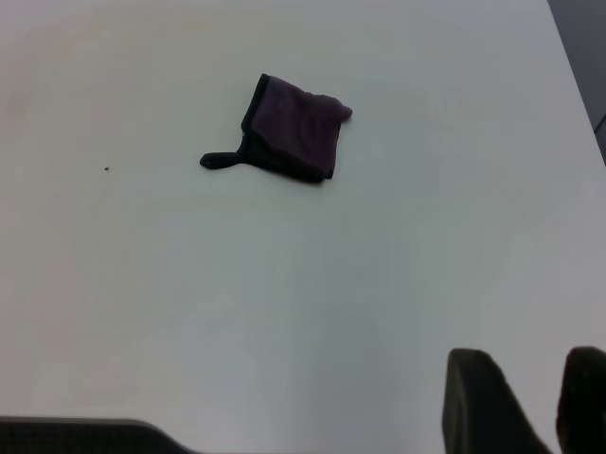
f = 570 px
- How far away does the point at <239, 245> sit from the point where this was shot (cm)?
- 53.7 centimetres.
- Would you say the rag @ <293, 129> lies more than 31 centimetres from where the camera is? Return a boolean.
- True
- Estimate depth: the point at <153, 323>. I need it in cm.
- 49.1 centimetres.
